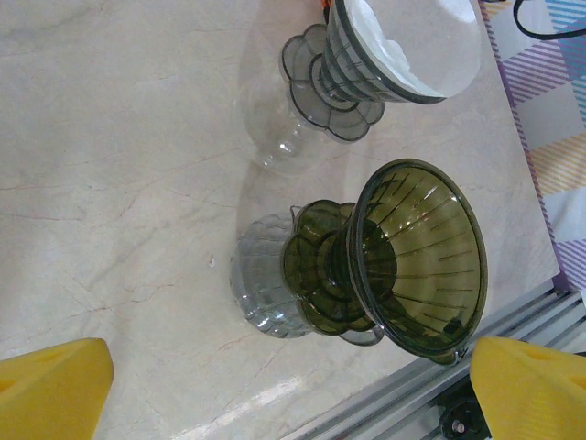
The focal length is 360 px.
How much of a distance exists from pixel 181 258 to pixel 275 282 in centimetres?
8.5

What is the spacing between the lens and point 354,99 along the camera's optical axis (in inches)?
9.92

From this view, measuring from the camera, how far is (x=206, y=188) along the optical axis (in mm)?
318

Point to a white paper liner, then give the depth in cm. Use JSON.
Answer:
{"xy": [403, 47], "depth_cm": 19.2}

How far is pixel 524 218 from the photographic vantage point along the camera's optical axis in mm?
580

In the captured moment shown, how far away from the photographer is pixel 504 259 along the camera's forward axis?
530 mm

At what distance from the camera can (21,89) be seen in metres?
0.26

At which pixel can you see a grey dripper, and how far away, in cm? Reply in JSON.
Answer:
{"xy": [366, 64], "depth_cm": 19.7}

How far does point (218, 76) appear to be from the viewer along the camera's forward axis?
345 millimetres

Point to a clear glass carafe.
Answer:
(261, 285)

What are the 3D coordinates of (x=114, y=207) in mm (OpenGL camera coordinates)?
(-134, 11, -277)

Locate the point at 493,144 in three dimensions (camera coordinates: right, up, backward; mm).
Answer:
(333, 124, -576)

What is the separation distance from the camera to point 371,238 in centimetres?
24.9

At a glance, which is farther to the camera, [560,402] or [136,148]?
[136,148]

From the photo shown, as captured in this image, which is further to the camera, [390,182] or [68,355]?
[390,182]

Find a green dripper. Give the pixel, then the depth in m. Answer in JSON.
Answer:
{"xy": [421, 258], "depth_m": 0.235}

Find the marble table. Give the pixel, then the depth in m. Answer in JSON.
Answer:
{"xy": [111, 183], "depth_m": 0.279}

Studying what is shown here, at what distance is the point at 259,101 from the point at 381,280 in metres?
0.22

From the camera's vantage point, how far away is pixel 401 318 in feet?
0.73

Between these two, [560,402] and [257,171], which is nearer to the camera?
[560,402]

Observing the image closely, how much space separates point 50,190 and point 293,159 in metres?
0.21

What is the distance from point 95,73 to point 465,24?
0.906 ft
